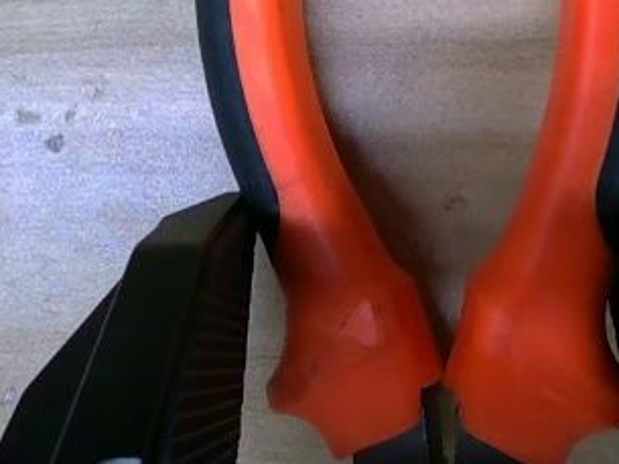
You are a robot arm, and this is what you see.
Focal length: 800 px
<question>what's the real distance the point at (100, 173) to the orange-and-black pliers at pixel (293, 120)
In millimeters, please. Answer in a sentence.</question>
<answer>In the real scene, the point at (100, 173) and the orange-and-black pliers at pixel (293, 120) are separated by 36 mm, point to point.</answer>
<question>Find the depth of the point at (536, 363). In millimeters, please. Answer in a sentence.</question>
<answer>Looking through the camera, the point at (536, 363) is about 89 mm away.</answer>
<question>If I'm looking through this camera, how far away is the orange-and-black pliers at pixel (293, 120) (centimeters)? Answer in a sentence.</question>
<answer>Measured from the camera, the orange-and-black pliers at pixel (293, 120) is 9.6 cm away.</answer>
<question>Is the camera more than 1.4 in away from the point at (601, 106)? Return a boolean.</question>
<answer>True</answer>
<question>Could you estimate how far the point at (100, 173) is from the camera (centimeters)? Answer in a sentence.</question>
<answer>The camera is separated from the point at (100, 173) by 11.8 cm.</answer>
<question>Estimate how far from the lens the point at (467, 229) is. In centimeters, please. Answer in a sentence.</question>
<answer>The range from the camera to the point at (467, 229) is 10.8 cm.</answer>
